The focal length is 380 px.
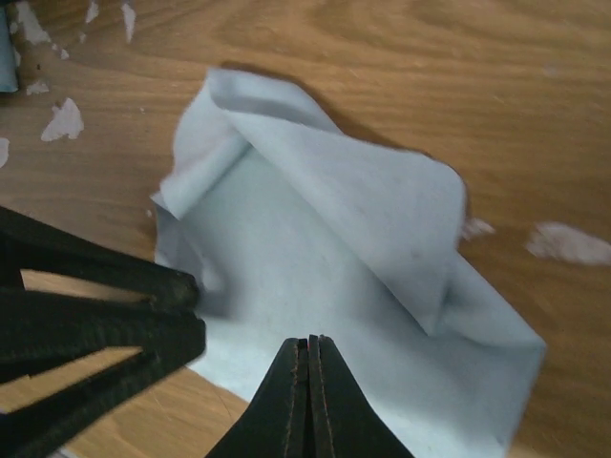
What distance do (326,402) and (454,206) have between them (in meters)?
0.061

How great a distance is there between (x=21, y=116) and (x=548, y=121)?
0.228 meters

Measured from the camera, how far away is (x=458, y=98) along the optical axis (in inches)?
3.77

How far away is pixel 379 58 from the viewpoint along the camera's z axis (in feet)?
0.341

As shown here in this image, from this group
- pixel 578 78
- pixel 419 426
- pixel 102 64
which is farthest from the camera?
pixel 102 64

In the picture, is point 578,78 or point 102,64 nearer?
point 578,78

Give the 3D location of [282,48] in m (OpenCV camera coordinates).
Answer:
(-0.008, -0.058, 0.117)

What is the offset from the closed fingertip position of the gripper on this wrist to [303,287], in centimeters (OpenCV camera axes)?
(-0.2, -1.4, 2.6)

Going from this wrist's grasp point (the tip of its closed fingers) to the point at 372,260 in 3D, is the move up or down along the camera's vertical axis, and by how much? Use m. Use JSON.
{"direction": "up", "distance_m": 0.025}

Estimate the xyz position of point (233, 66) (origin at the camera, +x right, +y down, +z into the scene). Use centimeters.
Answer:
(-2.5, -5.6, 12.6)

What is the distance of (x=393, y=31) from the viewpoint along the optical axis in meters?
0.102

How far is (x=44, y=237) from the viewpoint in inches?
4.59

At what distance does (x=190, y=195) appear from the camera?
127 mm

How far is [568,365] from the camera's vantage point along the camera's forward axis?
0.090 m

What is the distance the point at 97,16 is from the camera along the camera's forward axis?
0.510 ft

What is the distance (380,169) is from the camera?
103 mm

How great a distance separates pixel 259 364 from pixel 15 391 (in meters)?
0.181

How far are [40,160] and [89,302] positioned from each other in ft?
0.406

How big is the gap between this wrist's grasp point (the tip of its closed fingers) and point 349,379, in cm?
2.7

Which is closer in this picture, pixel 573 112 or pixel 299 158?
pixel 573 112

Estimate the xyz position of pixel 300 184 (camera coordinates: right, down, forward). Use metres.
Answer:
(-0.002, -0.013, 0.107)

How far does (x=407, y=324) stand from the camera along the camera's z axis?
107 millimetres

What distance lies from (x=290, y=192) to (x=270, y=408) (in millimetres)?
72

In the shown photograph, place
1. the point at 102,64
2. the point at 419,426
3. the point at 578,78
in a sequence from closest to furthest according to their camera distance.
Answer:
the point at 578,78 → the point at 419,426 → the point at 102,64

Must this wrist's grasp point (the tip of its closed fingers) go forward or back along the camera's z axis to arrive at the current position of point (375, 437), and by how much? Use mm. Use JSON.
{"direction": "back", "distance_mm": 43}
